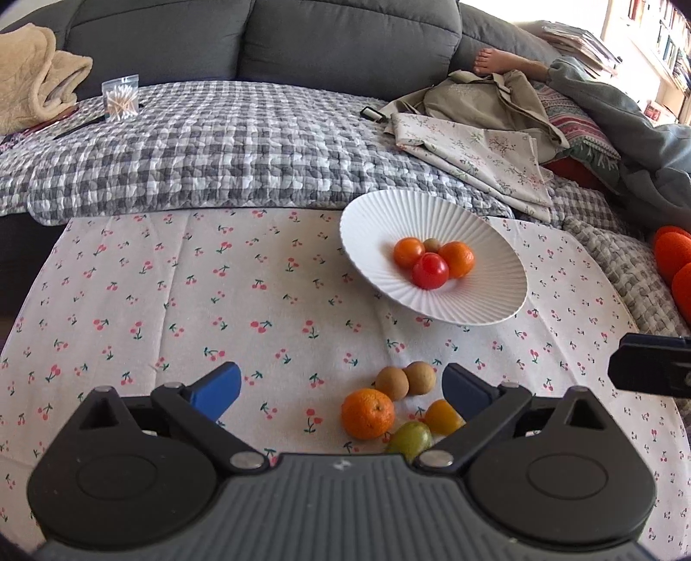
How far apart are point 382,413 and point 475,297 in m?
0.18

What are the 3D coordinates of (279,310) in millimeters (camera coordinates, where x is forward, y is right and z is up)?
(286, -56, -18)

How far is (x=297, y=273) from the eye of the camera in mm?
320

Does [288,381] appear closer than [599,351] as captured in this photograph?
Yes

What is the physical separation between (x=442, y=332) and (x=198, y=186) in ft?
1.07

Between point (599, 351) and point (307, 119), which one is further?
point (307, 119)

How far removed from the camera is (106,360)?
21.4cm

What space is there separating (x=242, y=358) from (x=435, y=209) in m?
0.30

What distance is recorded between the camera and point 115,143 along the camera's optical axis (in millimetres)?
334

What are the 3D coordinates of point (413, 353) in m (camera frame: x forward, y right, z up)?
(0.280, 0.064, -0.057)

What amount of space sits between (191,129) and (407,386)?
16.68 inches

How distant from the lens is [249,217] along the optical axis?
368 mm

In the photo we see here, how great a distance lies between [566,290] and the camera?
0.38 metres

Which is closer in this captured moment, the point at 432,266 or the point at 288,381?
the point at 288,381

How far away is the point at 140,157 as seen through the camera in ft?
1.10

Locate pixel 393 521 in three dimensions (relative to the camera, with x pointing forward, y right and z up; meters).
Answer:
(0.044, 0.009, -0.039)

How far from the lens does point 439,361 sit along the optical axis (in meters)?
0.28

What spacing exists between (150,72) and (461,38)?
900 mm

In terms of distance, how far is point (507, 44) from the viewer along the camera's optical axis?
28.25 inches

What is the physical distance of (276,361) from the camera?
25.3 centimetres

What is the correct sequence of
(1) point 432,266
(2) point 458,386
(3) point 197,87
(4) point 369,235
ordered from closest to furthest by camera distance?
(2) point 458,386 < (1) point 432,266 < (4) point 369,235 < (3) point 197,87

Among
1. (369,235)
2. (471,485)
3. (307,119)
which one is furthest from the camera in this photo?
(307,119)

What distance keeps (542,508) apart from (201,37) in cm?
98.4
